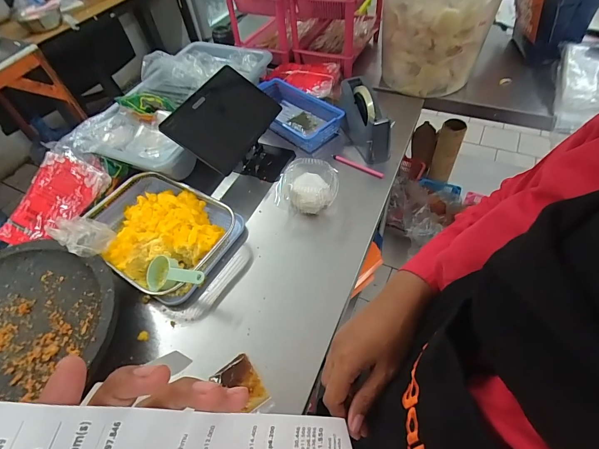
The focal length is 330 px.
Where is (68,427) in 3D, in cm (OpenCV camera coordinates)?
(-9.3, 8.1, 13.2)

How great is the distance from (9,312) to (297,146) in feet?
2.077

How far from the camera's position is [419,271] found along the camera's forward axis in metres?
0.355

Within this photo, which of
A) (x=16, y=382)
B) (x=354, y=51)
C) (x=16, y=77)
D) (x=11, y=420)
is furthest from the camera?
(x=16, y=77)

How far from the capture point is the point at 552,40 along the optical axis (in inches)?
33.09

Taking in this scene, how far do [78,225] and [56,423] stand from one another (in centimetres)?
56.4

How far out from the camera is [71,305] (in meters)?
0.537

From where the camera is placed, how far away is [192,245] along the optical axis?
60.5 cm

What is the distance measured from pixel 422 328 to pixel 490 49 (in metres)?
1.118

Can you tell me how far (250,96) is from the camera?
0.759 m

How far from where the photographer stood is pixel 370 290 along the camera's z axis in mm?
1377

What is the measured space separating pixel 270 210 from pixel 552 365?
0.588 meters

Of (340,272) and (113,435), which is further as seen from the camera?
(340,272)

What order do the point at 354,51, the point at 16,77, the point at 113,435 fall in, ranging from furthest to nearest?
the point at 16,77
the point at 354,51
the point at 113,435

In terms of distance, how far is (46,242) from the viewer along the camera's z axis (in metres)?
0.584

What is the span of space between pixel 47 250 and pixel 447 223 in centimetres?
124.9

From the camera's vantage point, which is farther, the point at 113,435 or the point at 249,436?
the point at 249,436

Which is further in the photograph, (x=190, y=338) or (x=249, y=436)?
(x=190, y=338)

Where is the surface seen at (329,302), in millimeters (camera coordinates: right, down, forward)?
(54, 138, 588)

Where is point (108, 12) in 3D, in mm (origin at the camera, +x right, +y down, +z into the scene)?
(-971, -1079, 1679)

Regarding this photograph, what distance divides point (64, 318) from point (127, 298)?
93 millimetres

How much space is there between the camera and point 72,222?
23.70 inches

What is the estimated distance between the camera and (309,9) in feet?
3.033
